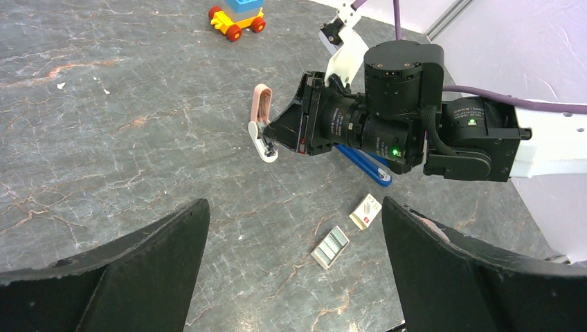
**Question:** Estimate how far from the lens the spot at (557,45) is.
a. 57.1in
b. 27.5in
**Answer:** b

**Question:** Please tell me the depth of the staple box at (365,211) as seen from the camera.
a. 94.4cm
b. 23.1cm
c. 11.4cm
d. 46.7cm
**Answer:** d

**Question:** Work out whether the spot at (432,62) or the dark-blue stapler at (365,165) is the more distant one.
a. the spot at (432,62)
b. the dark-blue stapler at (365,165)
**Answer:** b

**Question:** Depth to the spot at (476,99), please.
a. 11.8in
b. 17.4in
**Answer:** a

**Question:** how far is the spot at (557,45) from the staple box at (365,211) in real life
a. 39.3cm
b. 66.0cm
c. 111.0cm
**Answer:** b

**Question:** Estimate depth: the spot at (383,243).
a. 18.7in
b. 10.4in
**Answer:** a

